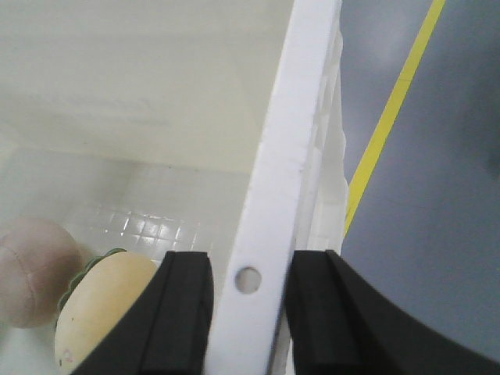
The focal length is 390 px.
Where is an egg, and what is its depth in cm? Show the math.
Position in the image: (41, 259)
Edge pixels: (41, 219), (41, 324)
Size in the image = 324 − 219 = 105 px
Actual size ≈ 8.2 cm
Distance = focal length × actual size ÷ size in the image = 390 × 8.2 ÷ 105 = 30.5 cm
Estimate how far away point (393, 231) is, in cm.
119.6
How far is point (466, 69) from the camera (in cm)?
145.4
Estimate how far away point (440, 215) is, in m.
1.18
